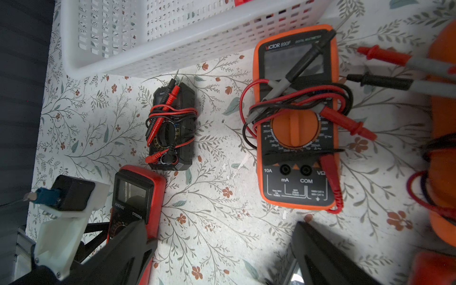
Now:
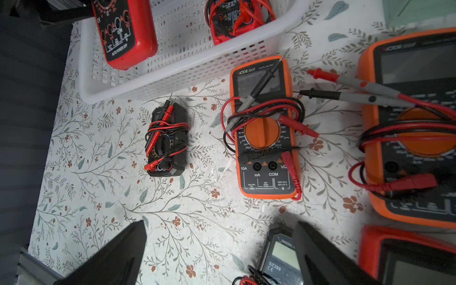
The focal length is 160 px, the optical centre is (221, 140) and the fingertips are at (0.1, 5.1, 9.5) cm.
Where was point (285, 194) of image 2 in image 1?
[319, 206]
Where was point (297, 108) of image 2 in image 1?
[345, 98]
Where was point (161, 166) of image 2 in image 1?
[165, 160]
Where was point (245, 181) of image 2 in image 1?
[269, 186]
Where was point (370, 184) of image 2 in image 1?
[444, 208]
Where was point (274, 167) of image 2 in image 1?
[308, 172]
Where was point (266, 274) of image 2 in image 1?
out of view
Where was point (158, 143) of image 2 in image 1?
[161, 131]
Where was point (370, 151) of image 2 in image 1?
[440, 161]
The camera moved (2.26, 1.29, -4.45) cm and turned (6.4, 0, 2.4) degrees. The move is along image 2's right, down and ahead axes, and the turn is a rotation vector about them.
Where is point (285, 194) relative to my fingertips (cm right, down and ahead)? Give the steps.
Same point in image 1: (319, 206)
Lens distortion: small
With the camera's turn undone = (319, 206) rotated by (-6.4, 0, -2.4) degrees = (327, 224)
Parallax in x = 327 - 285 = 42 px
Pixels from centre = 327 - 221 = 106 px
Depth = (focal length · move right - pixels from centre · move ahead) / parallax = (160 · 2.26 - 106 · (-4.45)) / 42 = (361.6 - (-471.7)) / 42 = 833.3 / 42 = 19.8 cm
Right of the camera ≈ 7.9 cm
Down from the camera ≈ 6.3 cm
From the fingertips = (right, down, depth) - fingertips = (7.9, 6.3, 19.8) - (0.1, 5.1, 9.5) = (7.8, 1.2, 10.3) cm
Between the fingers? no
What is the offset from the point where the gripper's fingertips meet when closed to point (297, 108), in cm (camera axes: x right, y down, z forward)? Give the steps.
Same point in image 1: (345, 98)
Lens distortion: small
With the camera's turn undone = (345, 98) rotated by (-6.4, 0, -2.4) degrees = (341, 112)
Parallax in x = 341 - 297 = 44 px
Pixels from centre = 341 - 221 = 120 px
Depth = (focal length · move right - pixels from centre · move ahead) / parallax = (160 · 2.26 - 120 · (-4.45)) / 44 = (361.6 - (-534)) / 44 = 895.6 / 44 = 20.4 cm
Right of the camera ≈ 9.7 cm
Down from the camera ≈ -3.8 cm
From the fingertips = (right, down, depth) - fingertips = (9.7, -3.8, 20.4) - (0.1, 5.1, 9.5) = (9.6, -8.9, 10.9) cm
Between the fingers? no
